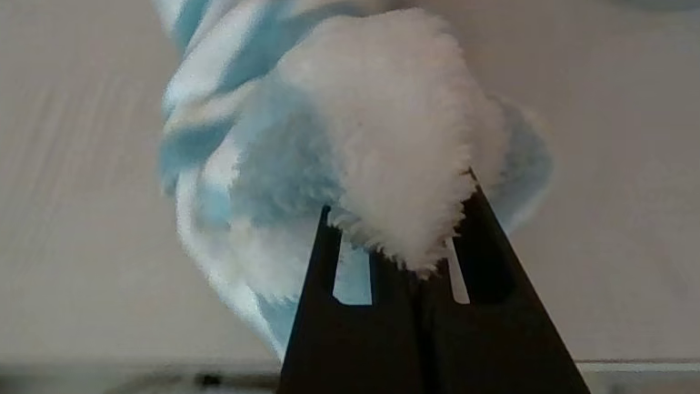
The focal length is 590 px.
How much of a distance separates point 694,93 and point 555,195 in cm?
10.8

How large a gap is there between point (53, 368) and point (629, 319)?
34.7cm

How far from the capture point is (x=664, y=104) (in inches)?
13.87

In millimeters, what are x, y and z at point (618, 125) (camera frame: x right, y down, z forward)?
(164, -44, 354)

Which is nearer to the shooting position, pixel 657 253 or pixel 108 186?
pixel 657 253

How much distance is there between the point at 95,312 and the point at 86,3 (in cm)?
25.5

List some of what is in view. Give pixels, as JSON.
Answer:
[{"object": "striped cloth", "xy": [396, 130]}]

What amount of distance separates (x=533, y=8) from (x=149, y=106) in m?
0.283

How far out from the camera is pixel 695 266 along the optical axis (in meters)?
0.323

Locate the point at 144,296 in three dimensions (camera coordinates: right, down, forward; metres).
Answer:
(-0.134, 0.064, 0.384)

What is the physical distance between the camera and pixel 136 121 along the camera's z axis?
0.427 meters

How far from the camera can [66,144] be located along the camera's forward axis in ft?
1.415

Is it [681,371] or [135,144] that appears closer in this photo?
[681,371]

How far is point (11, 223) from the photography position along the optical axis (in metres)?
0.418

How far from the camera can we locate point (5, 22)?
18.97 inches

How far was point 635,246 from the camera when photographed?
332mm

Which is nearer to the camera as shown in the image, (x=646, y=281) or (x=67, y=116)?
(x=646, y=281)

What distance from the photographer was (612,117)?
35.6 cm
